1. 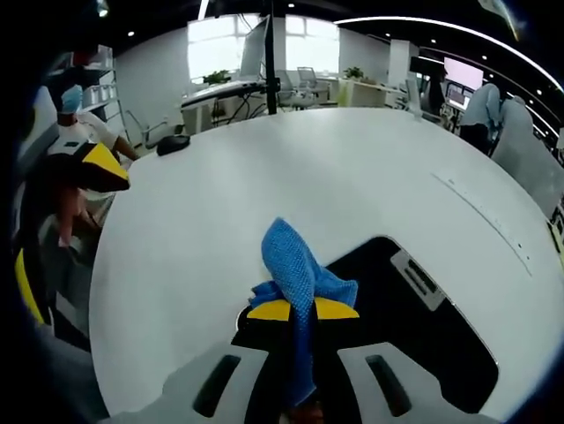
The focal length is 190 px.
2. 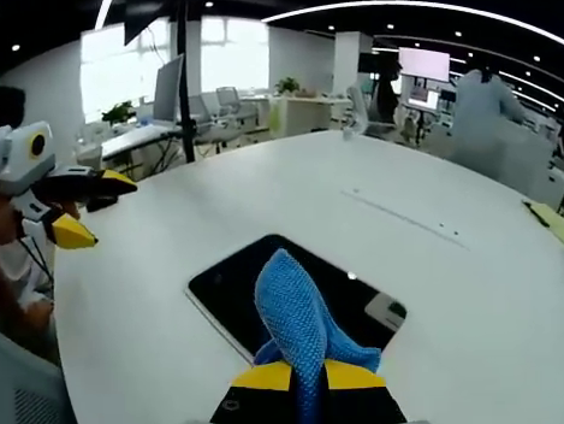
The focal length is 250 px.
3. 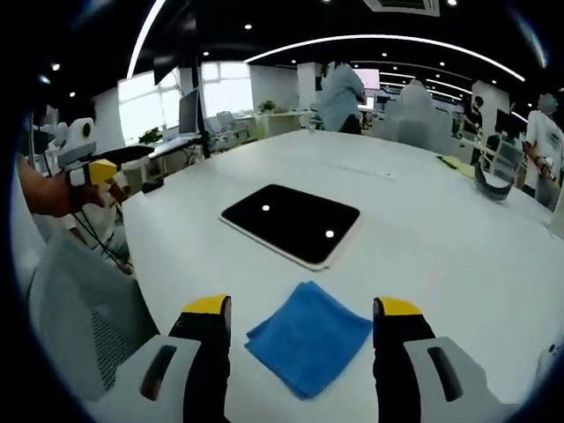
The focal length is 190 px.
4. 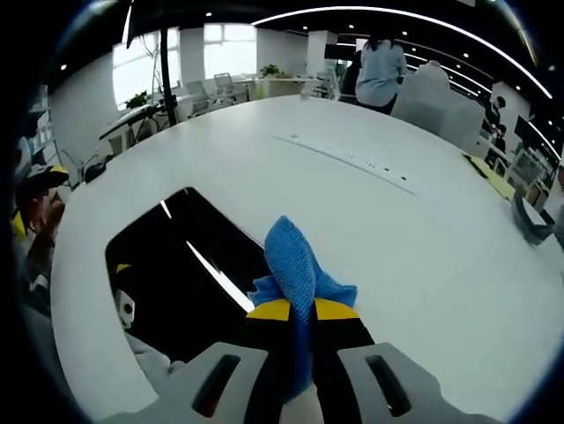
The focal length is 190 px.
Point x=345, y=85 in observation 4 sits one hundred sixty-six centimetres from the camera.
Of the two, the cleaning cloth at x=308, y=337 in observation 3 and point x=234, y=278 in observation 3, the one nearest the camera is the cleaning cloth at x=308, y=337 in observation 3.
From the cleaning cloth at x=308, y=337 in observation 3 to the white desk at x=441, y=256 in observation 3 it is twenty-three centimetres.
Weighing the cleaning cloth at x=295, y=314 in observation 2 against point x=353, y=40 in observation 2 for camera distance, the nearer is the cleaning cloth at x=295, y=314 in observation 2.
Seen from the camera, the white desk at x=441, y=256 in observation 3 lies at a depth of twenty-two centimetres.
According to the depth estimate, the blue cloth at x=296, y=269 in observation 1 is eleven centimetres from the camera.
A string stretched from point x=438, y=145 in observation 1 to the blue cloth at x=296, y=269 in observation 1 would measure fifty-seven centimetres.
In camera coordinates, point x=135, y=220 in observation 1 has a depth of twenty centimetres.
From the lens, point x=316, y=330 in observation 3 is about sixteen centimetres away.
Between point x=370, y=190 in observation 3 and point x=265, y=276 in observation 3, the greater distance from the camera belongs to point x=370, y=190 in observation 3.
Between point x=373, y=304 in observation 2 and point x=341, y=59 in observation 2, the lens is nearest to point x=373, y=304 in observation 2.
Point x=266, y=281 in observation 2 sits twelve centimetres from the camera.
